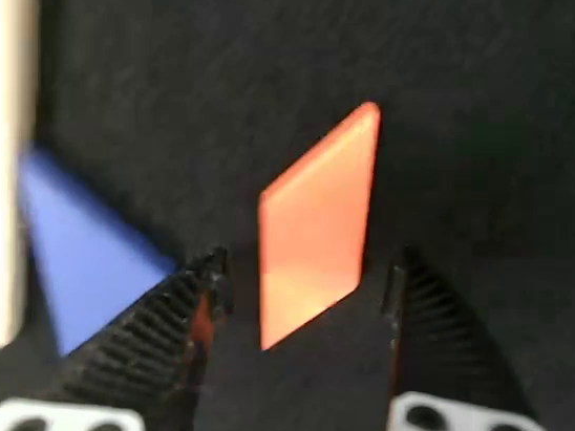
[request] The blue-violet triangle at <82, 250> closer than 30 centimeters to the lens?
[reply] Yes
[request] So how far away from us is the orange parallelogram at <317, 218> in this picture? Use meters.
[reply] 0.12 meters or so.
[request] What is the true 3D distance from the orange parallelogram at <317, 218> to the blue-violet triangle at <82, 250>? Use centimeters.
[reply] Just about 6 centimeters.
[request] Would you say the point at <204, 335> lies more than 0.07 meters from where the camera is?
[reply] Yes
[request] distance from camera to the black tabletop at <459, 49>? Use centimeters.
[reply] I'd say 10 centimeters.
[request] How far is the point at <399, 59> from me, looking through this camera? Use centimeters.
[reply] Its depth is about 11 centimeters.
